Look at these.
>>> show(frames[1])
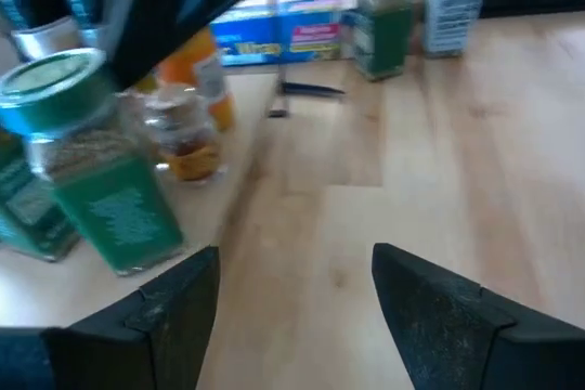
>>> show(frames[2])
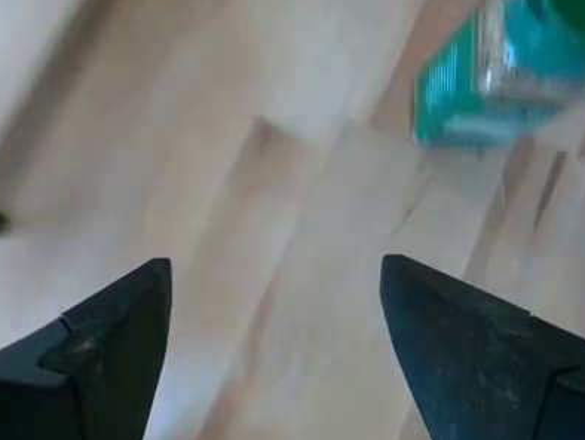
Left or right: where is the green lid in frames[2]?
Right
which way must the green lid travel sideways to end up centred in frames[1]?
Right
